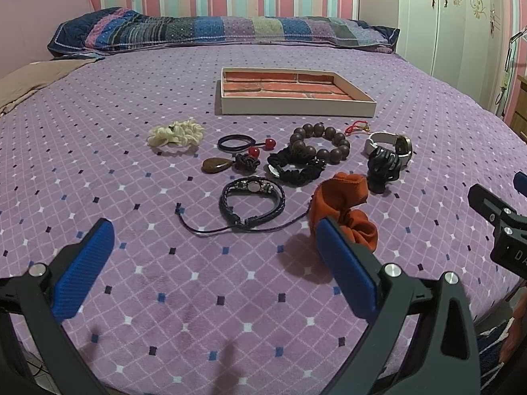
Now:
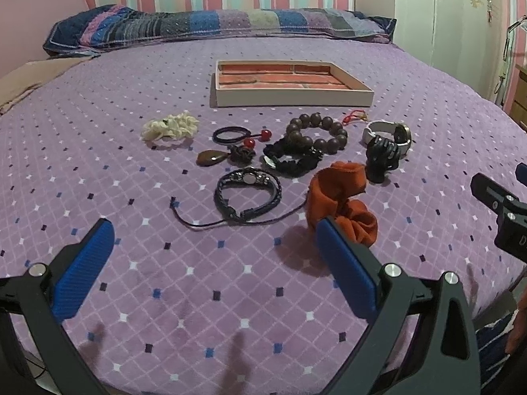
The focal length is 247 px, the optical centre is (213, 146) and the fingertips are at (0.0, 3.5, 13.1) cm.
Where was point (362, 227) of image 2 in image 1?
[362, 236]
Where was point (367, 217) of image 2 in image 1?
[368, 227]
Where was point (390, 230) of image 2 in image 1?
[389, 239]
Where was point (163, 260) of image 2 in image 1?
[168, 265]
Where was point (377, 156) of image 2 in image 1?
[378, 167]
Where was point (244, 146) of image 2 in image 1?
[249, 154]
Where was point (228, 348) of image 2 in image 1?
[231, 351]
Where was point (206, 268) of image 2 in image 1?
[210, 273]
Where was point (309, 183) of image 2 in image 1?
[312, 193]
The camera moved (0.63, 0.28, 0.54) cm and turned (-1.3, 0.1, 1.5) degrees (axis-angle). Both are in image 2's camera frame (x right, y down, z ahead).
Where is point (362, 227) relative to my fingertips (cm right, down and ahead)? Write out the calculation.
Same point in image 1: (362, 236)
Lens distortion: too large to triangulate
Depth by eye: about 17.8 cm
Right of the camera: about 12.9 cm
Down from the camera: about 7.1 cm
From the fingertips = (right, down, depth) - fingertips = (12.9, 7.1, 17.8) - (0.0, 3.5, 13.1) = (12.9, 3.6, 4.7) cm
Between the fingers? no
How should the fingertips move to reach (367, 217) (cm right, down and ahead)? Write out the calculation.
Same point in image 1: (368, 227)
Lens distortion: too large to triangulate
Depth by eye: about 18.2 cm
Right of the camera: about 13.7 cm
Down from the camera: about 6.4 cm
From the fingertips = (right, down, depth) - fingertips = (13.7, 6.4, 18.2) - (0.0, 3.5, 13.1) = (13.7, 2.9, 5.1) cm
Between the fingers? no
